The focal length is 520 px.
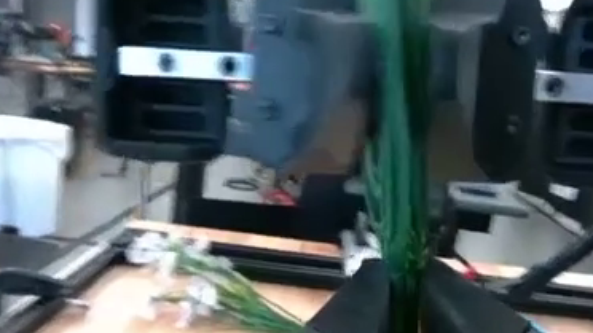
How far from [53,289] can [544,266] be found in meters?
0.56

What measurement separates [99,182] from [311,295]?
11.851 feet

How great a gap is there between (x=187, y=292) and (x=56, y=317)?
0.12 metres

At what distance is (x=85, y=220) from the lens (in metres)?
3.20

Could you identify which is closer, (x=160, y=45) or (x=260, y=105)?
(x=260, y=105)

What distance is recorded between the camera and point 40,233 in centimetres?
298.2

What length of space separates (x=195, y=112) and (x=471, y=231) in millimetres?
897

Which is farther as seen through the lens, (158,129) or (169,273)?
(169,273)

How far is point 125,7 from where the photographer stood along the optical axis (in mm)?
169

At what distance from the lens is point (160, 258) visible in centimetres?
58.2

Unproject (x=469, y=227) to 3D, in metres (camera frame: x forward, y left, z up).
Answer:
(0.976, -0.339, -0.118)

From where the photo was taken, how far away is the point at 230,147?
6.91 inches

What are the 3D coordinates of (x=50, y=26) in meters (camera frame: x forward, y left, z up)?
(4.605, 2.031, 1.162)

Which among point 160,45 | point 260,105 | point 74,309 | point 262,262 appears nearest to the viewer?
point 260,105

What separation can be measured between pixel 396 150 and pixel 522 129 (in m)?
0.06

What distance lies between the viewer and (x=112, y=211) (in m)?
3.40

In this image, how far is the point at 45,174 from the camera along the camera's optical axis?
9.513 ft

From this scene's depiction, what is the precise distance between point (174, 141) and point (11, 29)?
491.9cm

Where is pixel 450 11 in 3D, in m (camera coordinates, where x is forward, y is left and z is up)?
(0.135, -0.041, 0.041)

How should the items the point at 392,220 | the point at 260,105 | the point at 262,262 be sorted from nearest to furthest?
1. the point at 392,220
2. the point at 260,105
3. the point at 262,262

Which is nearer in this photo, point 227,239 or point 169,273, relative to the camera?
point 169,273

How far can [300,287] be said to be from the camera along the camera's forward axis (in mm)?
631

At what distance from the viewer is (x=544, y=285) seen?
62.5 cm
